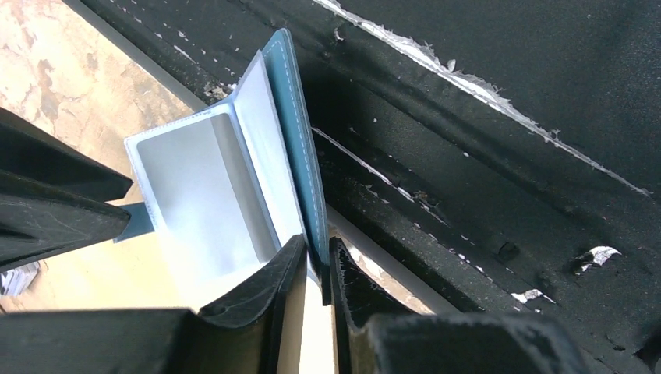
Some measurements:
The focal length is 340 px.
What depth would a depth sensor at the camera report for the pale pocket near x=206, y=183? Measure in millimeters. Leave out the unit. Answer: 166
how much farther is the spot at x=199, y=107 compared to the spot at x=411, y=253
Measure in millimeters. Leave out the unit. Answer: 43
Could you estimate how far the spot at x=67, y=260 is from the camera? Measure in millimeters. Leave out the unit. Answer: 316
